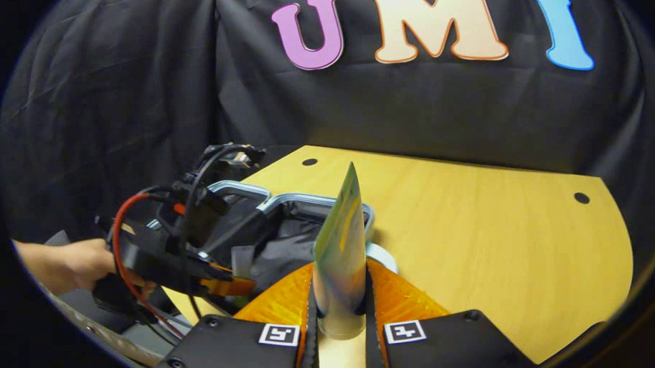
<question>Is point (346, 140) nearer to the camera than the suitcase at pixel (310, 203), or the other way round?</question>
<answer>the suitcase at pixel (310, 203)</answer>
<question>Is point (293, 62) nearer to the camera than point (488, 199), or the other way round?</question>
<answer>point (488, 199)</answer>
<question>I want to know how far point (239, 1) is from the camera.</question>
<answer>60.3 cm</answer>
